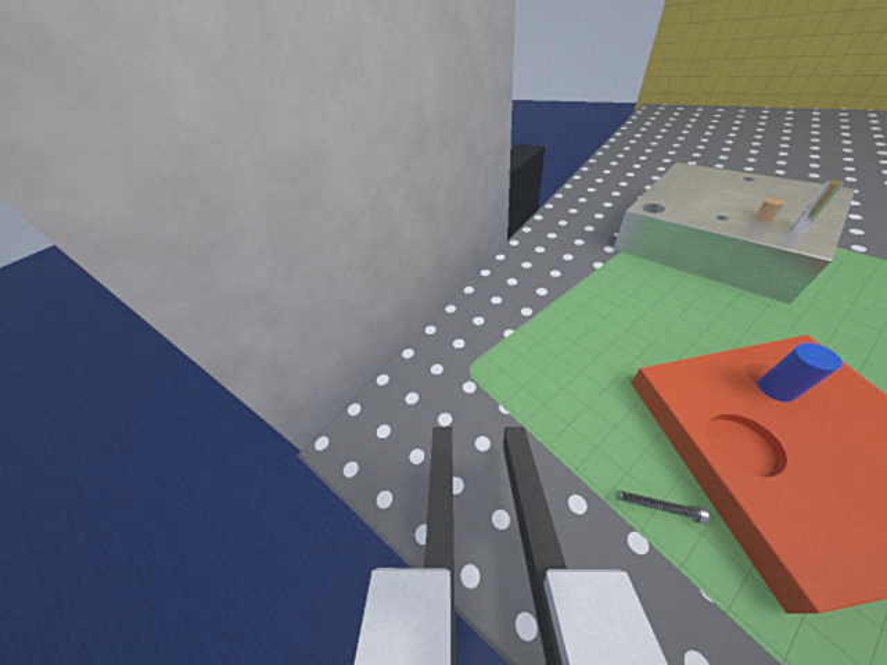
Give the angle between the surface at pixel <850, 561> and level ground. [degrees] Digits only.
0
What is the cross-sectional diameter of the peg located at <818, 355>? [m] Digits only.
0.016
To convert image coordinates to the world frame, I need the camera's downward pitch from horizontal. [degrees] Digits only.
47
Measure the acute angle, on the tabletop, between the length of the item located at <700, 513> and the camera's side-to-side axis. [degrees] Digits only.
16
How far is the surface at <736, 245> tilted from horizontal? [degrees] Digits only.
89
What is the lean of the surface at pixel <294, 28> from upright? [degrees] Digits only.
0
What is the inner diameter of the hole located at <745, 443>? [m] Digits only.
0.032
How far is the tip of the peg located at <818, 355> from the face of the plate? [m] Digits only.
0.030
